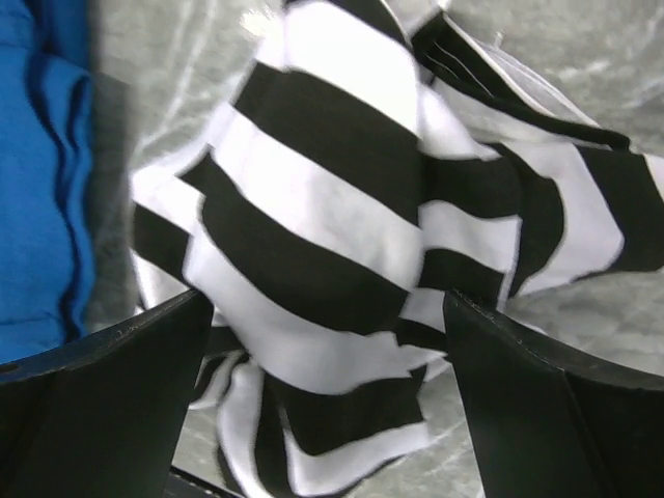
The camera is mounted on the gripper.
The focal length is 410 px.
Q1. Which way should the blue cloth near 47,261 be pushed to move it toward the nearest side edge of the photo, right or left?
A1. left

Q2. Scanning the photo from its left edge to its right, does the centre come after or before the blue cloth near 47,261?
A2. after

